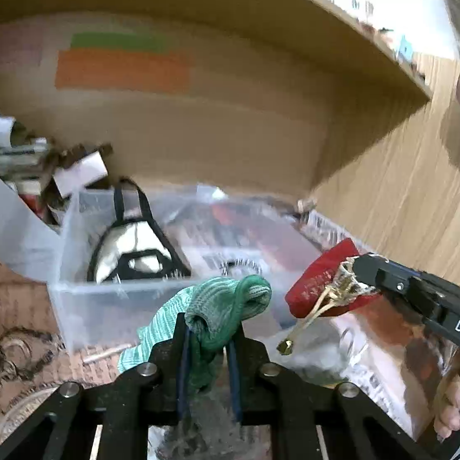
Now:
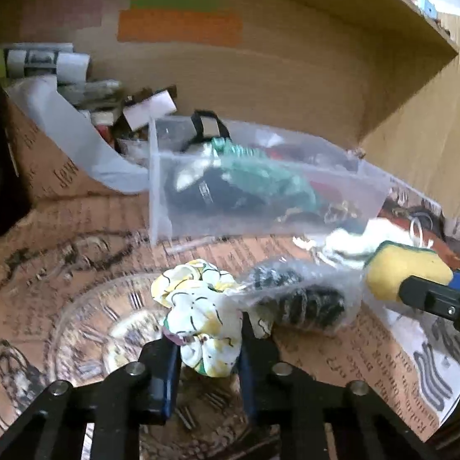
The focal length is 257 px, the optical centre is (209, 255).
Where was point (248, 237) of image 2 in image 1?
hidden
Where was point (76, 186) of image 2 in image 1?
[2, 274]
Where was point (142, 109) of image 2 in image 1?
[71, 174]
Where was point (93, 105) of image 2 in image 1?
[19, 175]
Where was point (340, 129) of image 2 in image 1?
[292, 179]
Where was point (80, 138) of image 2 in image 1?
[5, 216]
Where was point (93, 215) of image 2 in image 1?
[19, 307]
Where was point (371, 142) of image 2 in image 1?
[324, 192]
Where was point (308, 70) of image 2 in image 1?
[260, 118]
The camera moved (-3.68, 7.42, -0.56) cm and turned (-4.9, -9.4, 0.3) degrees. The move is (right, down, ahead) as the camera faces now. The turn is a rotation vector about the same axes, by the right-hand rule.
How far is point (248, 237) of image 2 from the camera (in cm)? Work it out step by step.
In image 1: hidden, so can't triangulate
Depth by eye ≈ 23.2 cm
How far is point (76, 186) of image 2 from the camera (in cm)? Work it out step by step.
In image 1: (2, 274)
Lens distortion: too large to triangulate
Depth by eye ≈ 23.2 cm
